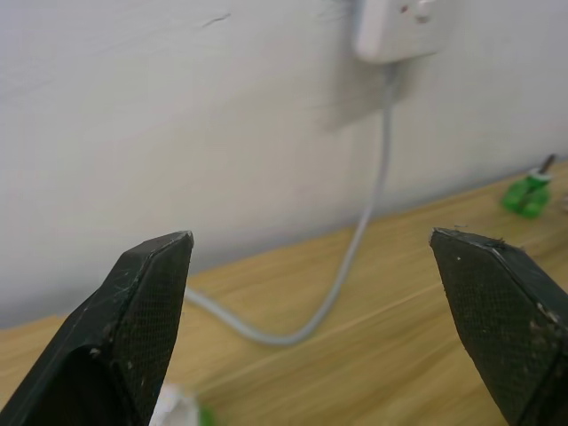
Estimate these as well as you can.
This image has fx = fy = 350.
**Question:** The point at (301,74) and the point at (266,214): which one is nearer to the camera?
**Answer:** The nearer one is the point at (301,74).

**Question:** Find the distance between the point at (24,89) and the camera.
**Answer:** Looks like 0.189 meters.

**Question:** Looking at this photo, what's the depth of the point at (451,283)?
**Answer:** 0.092 meters or so.

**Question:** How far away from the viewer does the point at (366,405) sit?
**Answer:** I'd estimate 0.227 meters.

